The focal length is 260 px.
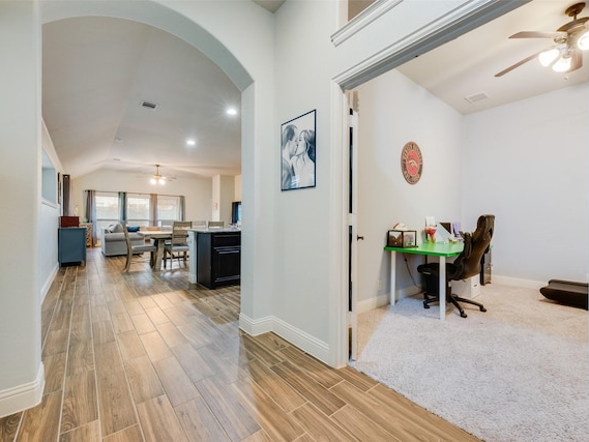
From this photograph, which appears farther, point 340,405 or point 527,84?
point 527,84

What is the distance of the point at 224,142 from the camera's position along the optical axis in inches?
241

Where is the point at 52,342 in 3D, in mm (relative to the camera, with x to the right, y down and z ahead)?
(-1977, 991, 2205)

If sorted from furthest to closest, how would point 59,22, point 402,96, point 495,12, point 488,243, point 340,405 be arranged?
point 402,96 → point 488,243 → point 59,22 → point 340,405 → point 495,12

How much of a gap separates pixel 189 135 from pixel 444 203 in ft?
16.9

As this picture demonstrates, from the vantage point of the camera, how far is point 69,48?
2594 mm

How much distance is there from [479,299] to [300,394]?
9.61 ft

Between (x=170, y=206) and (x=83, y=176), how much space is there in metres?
3.00

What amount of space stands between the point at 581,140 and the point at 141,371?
5.57 m

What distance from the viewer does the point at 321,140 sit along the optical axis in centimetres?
190

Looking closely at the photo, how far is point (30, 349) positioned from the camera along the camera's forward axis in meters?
1.45

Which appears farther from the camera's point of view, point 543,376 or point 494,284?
point 494,284

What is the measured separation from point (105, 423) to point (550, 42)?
4.78 meters

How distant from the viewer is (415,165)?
360 centimetres

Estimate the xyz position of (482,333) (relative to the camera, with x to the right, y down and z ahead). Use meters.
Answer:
(1.73, 1.03, 2.32)

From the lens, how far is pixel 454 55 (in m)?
2.82

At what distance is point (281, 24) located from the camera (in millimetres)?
2306

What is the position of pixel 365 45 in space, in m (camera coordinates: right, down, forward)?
(0.45, -1.10, 1.61)

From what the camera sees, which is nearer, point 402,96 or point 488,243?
point 488,243

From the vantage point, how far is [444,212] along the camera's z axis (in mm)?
4109

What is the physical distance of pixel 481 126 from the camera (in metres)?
4.25

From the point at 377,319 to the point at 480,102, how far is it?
12.4 ft

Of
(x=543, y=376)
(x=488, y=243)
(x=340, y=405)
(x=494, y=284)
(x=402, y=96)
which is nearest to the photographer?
(x=340, y=405)
